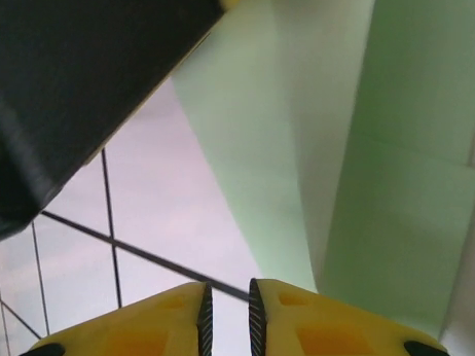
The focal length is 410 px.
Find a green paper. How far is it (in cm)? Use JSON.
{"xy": [404, 206], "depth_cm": 9.2}
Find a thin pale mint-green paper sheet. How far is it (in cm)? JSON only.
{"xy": [267, 69], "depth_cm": 11.3}
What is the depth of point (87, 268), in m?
0.21
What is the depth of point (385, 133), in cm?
9.3
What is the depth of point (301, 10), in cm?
10.3
